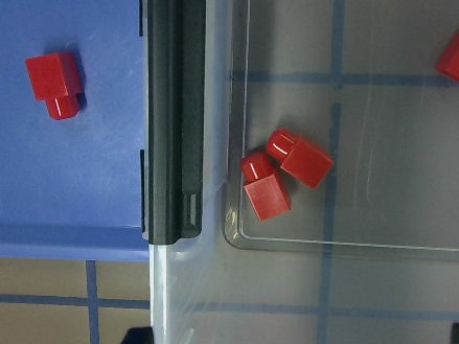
longest extent of the red block seen at x=53, y=72 (inches): 2.2
